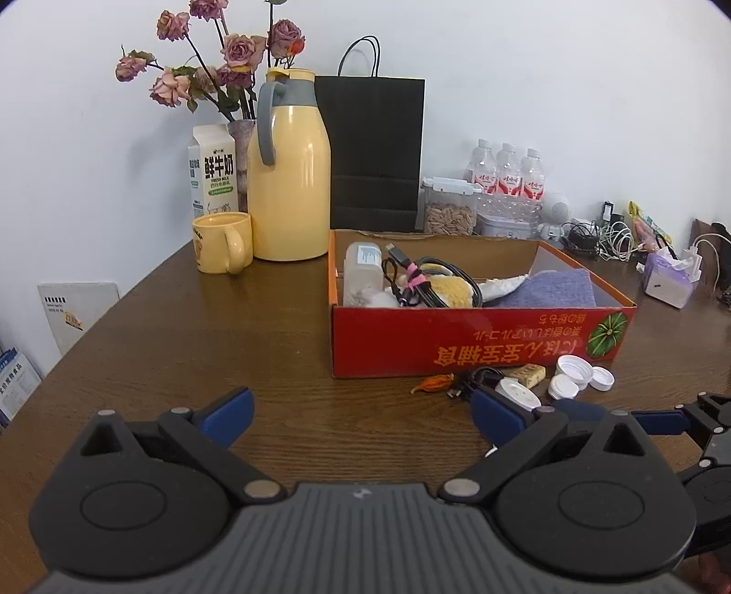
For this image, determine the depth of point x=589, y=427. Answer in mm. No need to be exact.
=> 80
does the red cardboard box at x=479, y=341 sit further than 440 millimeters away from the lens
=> no
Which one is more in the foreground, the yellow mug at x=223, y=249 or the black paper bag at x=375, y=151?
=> yellow mug
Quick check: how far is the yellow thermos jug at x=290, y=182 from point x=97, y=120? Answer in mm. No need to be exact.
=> 684
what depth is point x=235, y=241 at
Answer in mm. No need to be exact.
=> 445
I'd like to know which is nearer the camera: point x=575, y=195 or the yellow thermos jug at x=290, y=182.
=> yellow thermos jug at x=290, y=182
